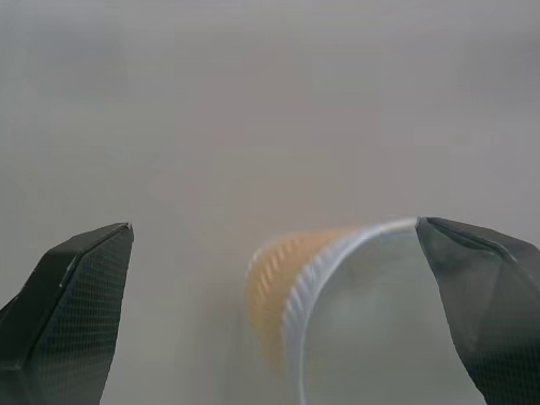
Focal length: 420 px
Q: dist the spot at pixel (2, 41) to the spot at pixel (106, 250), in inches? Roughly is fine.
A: 5
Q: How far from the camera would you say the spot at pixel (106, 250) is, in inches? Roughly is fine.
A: 3
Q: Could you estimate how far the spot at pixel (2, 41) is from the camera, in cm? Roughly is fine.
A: 15
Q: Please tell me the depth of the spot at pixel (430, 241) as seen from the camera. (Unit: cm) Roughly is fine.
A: 10
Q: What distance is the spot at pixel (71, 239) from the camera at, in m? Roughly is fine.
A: 0.08
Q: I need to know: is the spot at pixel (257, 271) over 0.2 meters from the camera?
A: no
